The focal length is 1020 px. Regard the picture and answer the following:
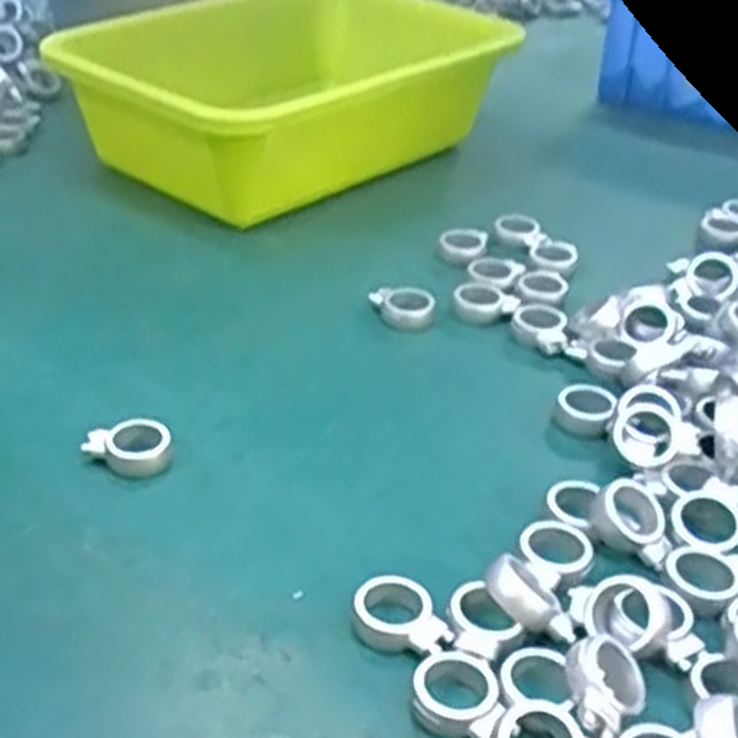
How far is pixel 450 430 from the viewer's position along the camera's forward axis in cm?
43.3

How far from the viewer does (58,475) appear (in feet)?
1.28

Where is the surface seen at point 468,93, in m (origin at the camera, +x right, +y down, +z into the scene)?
(0.063, -0.176, 0.668)

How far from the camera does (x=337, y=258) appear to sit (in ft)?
1.85

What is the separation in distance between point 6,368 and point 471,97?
0.36 metres

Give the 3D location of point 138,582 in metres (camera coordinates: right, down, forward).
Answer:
(-0.080, 0.074, 0.346)

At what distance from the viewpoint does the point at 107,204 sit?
1.989 ft

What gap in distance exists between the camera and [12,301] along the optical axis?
19.97 inches

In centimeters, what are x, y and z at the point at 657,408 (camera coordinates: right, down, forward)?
(11.6, 1.6, 41.6)

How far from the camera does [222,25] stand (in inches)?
28.63

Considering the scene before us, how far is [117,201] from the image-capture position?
0.61 meters

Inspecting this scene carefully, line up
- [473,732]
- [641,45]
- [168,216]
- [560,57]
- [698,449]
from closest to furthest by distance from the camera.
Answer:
1. [473,732]
2. [698,449]
3. [168,216]
4. [641,45]
5. [560,57]

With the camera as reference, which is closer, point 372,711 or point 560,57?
point 372,711

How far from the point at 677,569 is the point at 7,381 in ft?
0.94

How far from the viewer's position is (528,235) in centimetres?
58.2

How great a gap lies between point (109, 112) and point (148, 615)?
0.36 meters

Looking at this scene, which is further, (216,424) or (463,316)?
(463,316)

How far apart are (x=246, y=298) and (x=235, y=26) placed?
11.74 inches

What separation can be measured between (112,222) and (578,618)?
0.37 metres

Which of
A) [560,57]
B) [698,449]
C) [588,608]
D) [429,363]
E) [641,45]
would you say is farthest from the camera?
[560,57]

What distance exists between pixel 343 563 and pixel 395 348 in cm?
15.7

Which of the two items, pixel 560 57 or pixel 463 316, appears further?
pixel 560 57

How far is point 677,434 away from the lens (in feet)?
1.34
